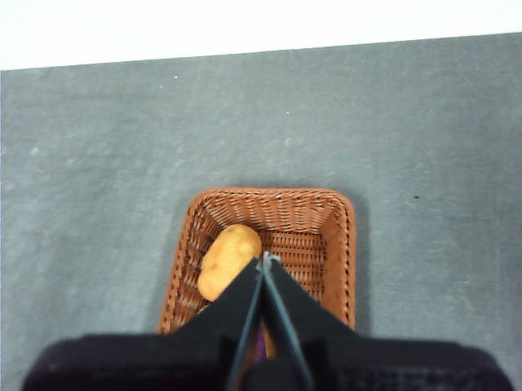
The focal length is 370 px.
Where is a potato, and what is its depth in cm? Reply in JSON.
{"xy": [234, 248], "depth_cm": 39.3}
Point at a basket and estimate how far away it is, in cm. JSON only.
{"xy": [305, 226], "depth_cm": 44.3}
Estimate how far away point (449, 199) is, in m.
0.45
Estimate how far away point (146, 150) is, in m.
0.56
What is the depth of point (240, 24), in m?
0.56
